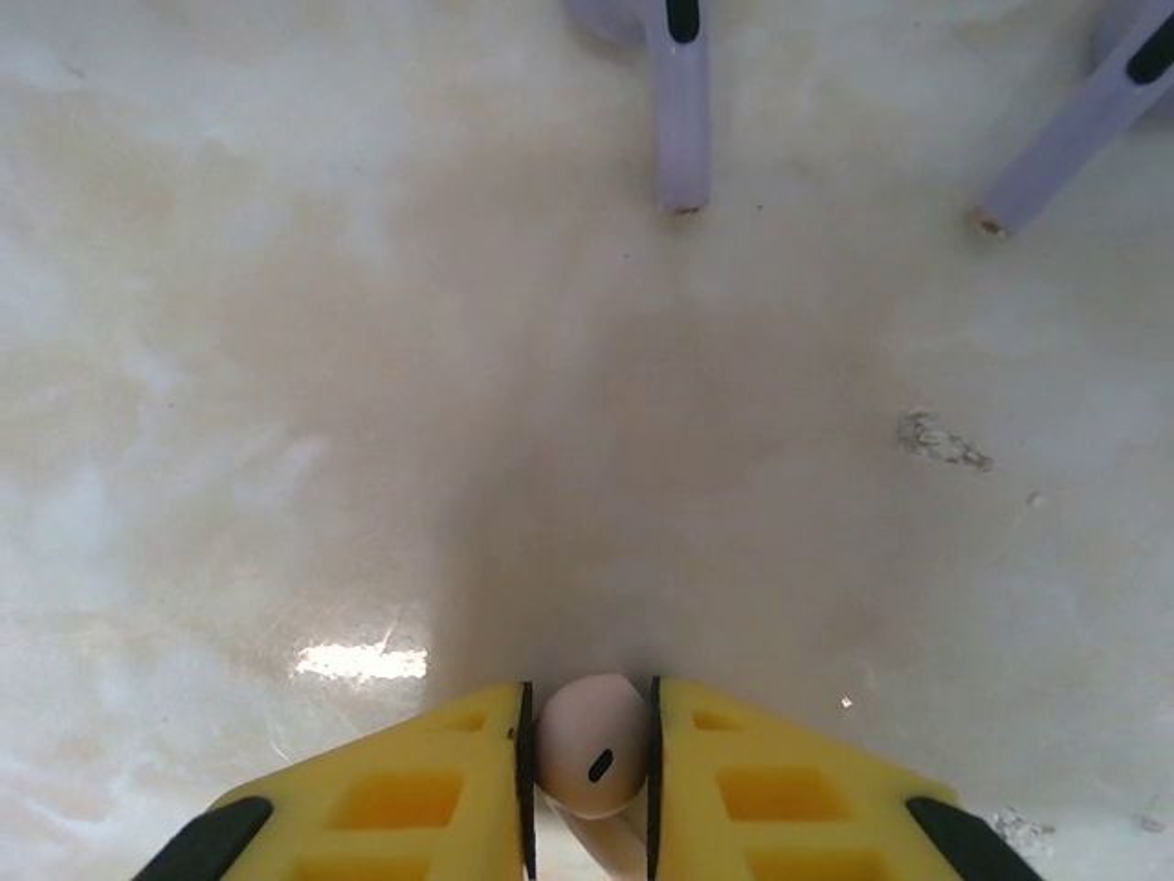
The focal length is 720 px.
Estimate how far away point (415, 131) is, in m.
0.083
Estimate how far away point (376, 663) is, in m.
0.095
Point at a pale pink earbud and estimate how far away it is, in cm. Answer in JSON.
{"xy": [593, 751], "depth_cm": 8.7}
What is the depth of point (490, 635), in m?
0.094
